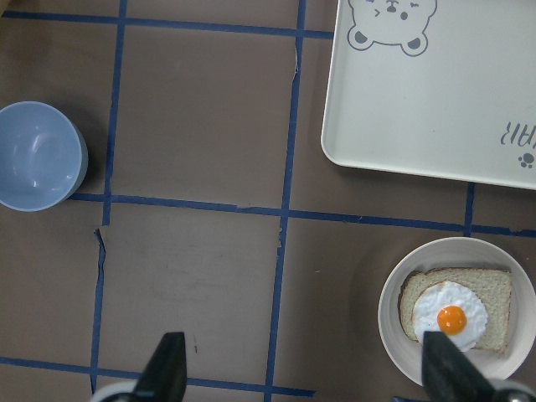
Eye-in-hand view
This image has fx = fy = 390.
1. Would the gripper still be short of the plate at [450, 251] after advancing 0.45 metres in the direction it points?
nope
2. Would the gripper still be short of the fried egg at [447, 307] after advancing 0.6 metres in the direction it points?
nope
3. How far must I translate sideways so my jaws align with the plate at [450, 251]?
0.217 metres to the right
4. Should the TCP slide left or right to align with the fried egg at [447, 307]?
right
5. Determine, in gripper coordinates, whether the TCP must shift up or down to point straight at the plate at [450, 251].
down
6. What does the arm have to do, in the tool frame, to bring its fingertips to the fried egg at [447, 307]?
0.205 metres to the right, 0.109 metres down and 0.313 metres forward
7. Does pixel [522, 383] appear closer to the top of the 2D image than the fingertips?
nope
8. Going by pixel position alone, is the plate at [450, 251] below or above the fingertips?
above
